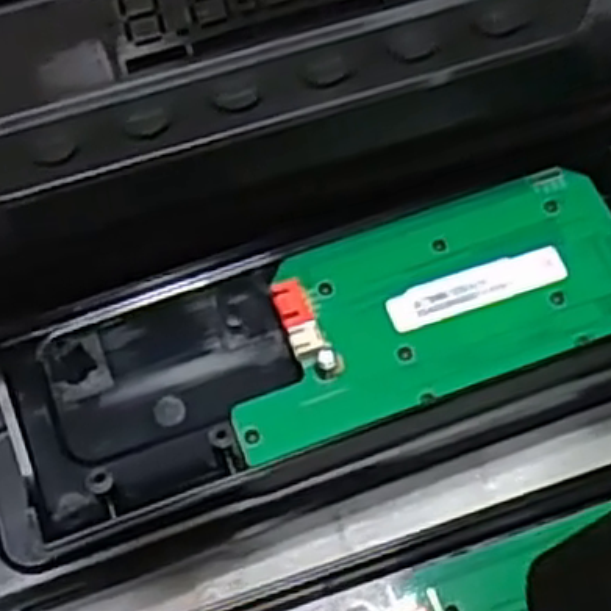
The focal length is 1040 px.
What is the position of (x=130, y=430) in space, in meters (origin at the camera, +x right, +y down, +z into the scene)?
(-0.046, 0.033, 0.273)

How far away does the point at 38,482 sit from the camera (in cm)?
26.3

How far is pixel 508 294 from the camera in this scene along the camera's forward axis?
280mm

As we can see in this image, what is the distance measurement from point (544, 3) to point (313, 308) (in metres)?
0.095

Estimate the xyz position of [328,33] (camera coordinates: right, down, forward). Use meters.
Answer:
(0.006, -0.065, 0.249)

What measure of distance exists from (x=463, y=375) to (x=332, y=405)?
35 mm

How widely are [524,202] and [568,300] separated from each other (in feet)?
0.105

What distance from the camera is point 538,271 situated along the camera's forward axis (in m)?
0.283

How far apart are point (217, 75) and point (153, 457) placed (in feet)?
0.323

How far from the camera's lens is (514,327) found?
27.7cm

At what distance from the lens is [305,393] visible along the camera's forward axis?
268 millimetres

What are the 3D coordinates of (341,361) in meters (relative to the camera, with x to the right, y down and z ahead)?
(0.009, 0.014, 0.270)

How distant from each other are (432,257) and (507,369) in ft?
0.122

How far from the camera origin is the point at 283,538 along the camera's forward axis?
0.965ft

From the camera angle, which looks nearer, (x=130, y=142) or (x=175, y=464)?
(x=130, y=142)

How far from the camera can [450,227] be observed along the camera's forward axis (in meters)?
0.290

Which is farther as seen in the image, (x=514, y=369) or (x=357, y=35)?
(x=514, y=369)

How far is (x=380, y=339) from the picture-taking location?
27.5 centimetres

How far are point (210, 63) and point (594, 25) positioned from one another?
95 millimetres

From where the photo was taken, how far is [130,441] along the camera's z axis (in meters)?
0.271
